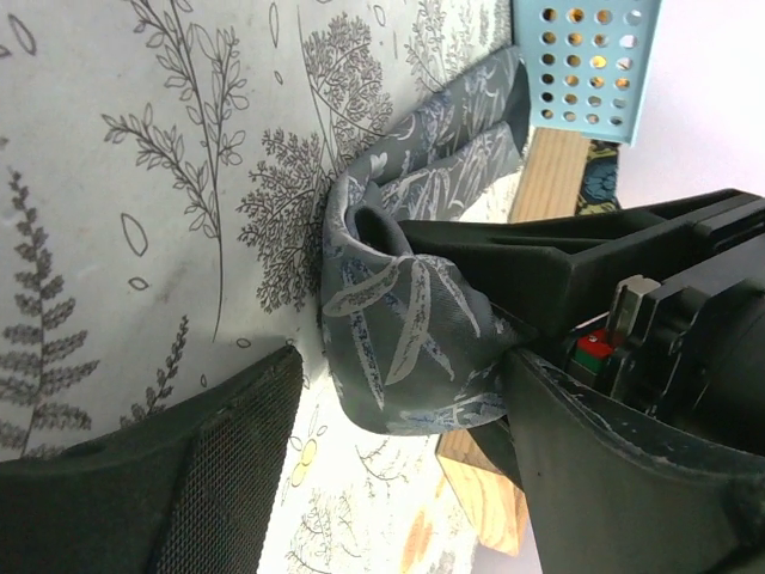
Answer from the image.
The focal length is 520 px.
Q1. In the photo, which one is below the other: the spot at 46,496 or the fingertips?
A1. In the photo, the spot at 46,496 is below the fingertips.

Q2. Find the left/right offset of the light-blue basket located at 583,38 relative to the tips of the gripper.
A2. To be in line with the light-blue basket located at 583,38, the fingertips should slide 10.9 cm right.

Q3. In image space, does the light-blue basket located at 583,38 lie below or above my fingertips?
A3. In the shot, the light-blue basket located at 583,38 is above the fingertips.

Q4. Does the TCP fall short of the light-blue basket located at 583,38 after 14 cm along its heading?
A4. yes

